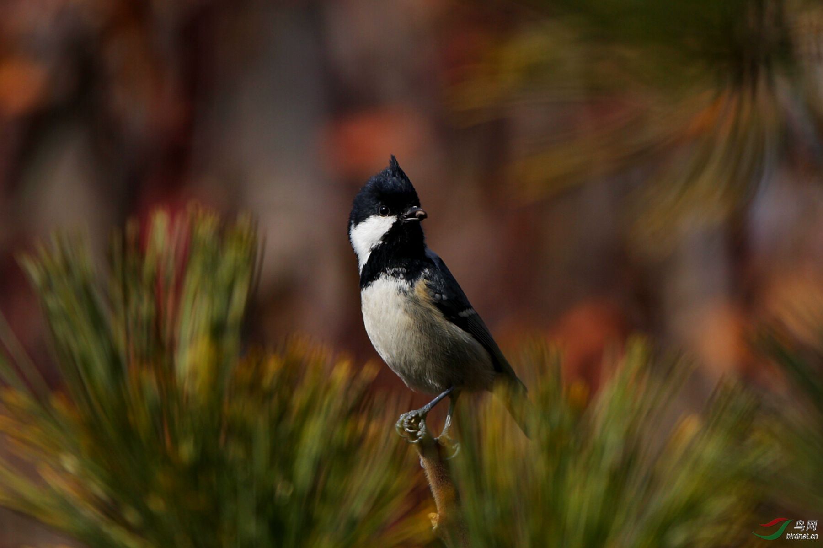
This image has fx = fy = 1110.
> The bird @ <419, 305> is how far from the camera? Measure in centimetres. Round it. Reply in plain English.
Estimated at 34 cm.
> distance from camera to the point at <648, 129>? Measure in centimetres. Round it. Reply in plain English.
The depth is 29 cm.
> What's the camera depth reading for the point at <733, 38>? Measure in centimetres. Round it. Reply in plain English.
It's about 25 cm away.
